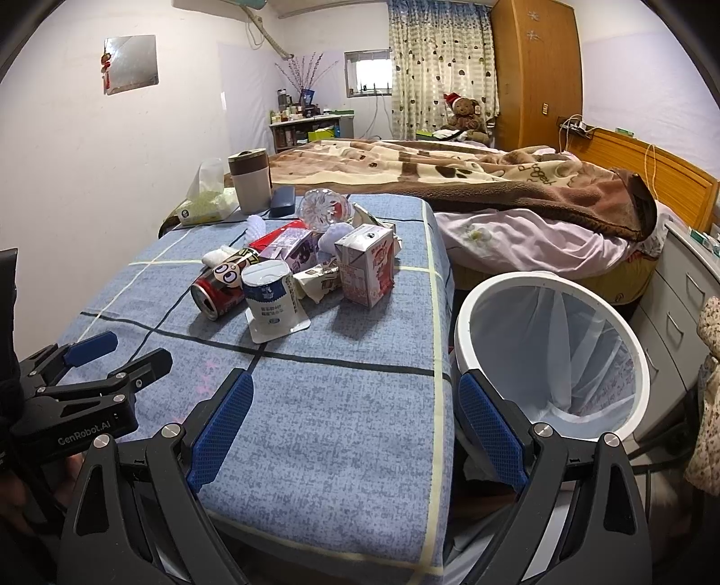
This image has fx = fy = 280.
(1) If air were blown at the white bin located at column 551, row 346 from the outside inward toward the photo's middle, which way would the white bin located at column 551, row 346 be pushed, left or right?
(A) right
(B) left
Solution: B
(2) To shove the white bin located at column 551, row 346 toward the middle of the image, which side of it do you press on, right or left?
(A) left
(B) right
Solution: B
